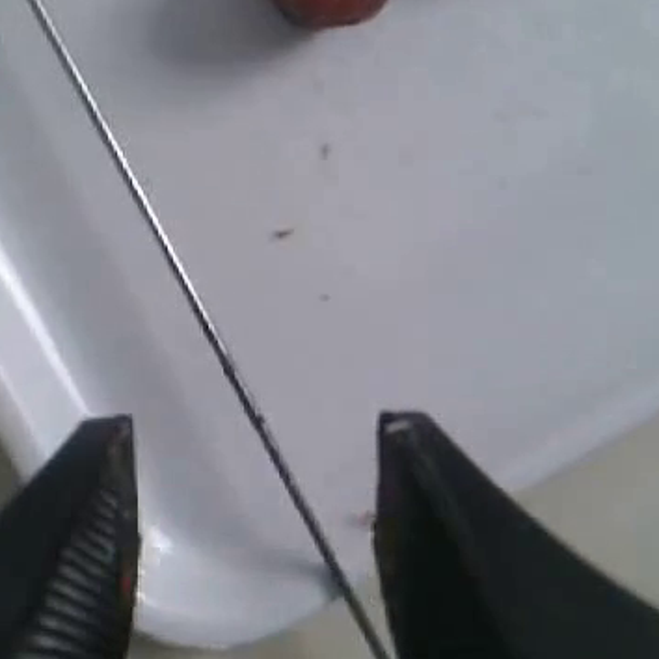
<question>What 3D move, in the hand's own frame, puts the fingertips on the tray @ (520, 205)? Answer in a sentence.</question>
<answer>Relative to the gripper's fingertips, the tray @ (520, 205) is positioned 5.5 cm right, 1.1 cm up and 8.0 cm forward.</answer>
